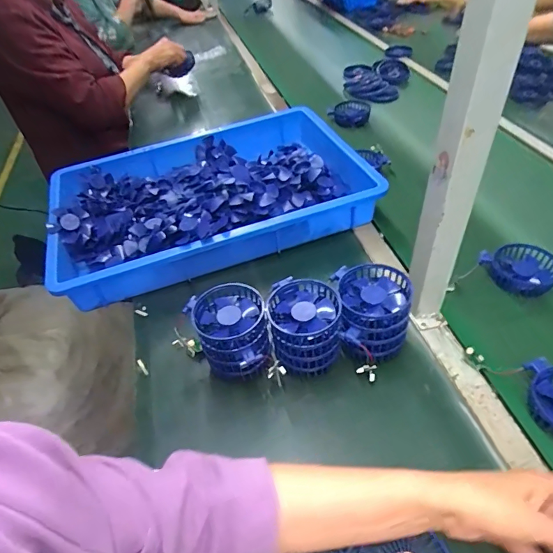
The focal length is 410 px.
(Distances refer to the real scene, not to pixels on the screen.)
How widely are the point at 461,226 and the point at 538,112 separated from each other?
65.6 cm

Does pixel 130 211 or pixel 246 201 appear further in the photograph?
pixel 130 211

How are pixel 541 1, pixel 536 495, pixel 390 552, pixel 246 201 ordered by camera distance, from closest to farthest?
pixel 536 495
pixel 390 552
pixel 246 201
pixel 541 1

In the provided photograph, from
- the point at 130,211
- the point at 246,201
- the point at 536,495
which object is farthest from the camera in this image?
the point at 130,211

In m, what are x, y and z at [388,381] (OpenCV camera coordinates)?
(0.141, 0.133, 0.516)

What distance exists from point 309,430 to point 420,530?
195mm

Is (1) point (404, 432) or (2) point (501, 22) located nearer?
(2) point (501, 22)

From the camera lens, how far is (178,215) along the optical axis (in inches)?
26.38

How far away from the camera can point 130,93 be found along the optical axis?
1.157 meters

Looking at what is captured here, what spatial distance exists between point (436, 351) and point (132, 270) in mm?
445

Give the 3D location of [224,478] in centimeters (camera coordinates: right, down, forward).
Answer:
(-4.3, 17.0, 33.6)

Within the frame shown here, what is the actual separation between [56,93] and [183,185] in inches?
21.06

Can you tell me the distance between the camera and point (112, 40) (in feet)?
4.385

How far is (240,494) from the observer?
339 millimetres

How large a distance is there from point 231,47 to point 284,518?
135.3 cm

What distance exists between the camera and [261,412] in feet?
1.739

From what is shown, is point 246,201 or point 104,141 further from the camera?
point 104,141

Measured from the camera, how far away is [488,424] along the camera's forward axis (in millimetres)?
465

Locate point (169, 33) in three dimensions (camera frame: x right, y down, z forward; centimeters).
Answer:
(-43.1, -97.8, 167.7)

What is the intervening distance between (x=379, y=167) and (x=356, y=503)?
62.4cm

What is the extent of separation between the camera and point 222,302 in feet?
1.724

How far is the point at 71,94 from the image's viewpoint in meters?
1.070

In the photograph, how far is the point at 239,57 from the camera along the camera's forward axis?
130.0cm
